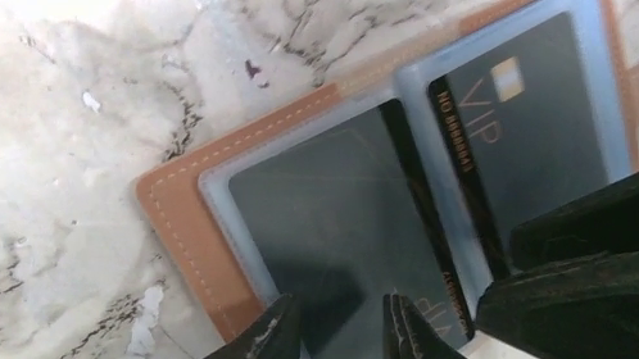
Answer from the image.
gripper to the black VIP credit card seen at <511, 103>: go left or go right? Right.
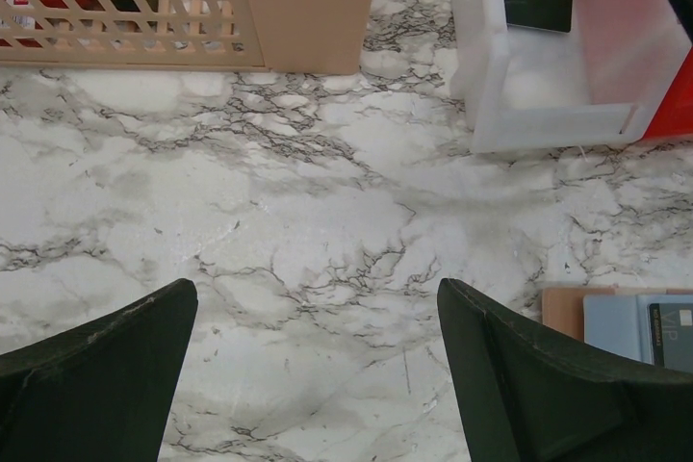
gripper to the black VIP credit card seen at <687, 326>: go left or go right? Right.
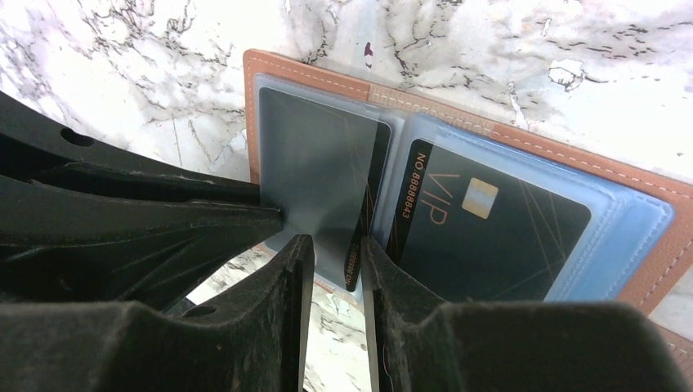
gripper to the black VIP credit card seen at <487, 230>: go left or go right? Right.
